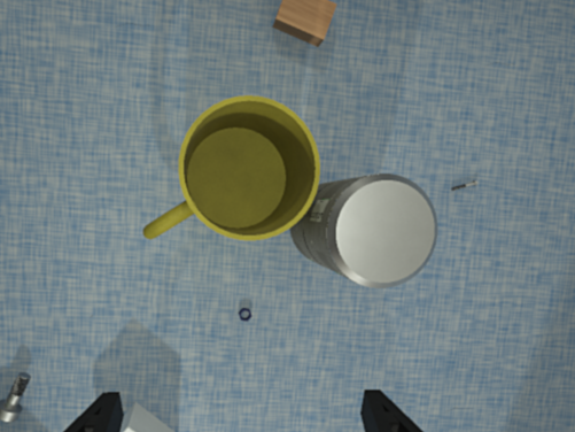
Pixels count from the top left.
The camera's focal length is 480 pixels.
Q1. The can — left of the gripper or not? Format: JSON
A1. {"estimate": false}

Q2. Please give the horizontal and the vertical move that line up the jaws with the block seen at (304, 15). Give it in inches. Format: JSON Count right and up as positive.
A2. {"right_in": 1.9, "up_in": 2.8}

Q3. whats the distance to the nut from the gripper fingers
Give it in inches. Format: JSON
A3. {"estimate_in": 10.4}

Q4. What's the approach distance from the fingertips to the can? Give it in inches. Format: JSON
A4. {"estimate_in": 5.9}

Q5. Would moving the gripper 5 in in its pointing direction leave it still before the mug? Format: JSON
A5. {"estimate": true}

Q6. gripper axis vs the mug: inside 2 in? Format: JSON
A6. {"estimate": true}

